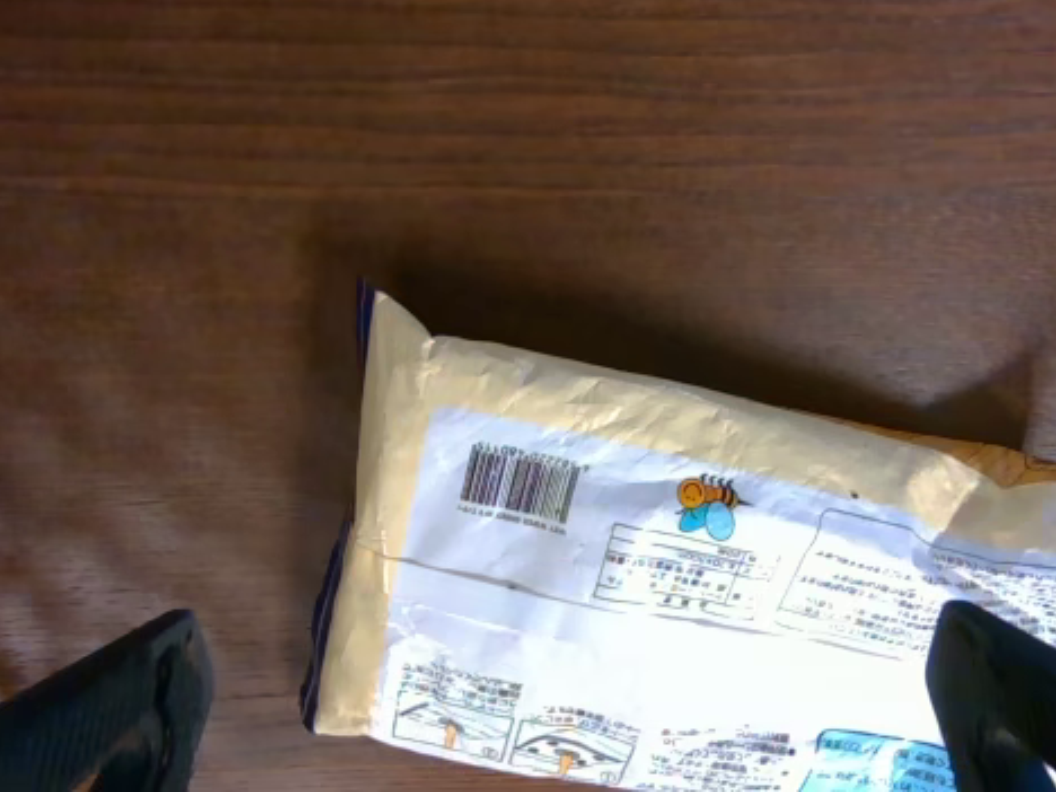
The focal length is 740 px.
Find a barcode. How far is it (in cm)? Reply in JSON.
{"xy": [515, 479], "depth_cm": 16.5}
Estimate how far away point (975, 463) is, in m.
0.178
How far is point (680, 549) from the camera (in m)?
0.173
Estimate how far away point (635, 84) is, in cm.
17.3
